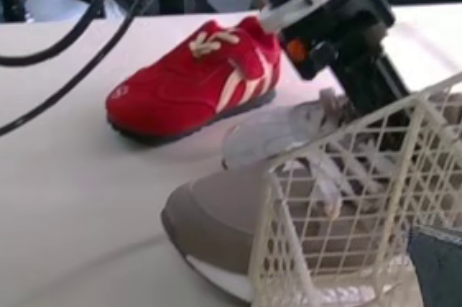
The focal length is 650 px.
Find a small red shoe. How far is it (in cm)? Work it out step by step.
Position in the image: (217, 76)
Edge pixels: (179, 46), (210, 122)
Apparent span = √((210 - 179)² + (122 - 46)²) = 82 px
Physical span ≈ 6.8 cm
Depth = focal length × physical span / apparent span = 650 × 6.8 / 82 = 53.9 cm
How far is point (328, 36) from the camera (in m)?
0.36
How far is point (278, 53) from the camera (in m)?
0.53
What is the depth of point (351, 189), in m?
0.36
